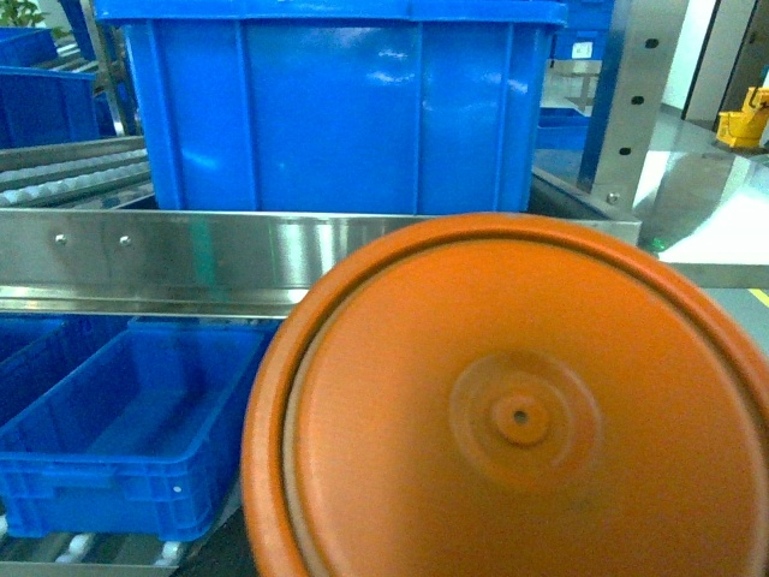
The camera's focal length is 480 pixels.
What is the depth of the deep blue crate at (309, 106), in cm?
37.7
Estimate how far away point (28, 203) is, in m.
0.639
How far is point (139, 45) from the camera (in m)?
0.359
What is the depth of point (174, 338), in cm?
106.5
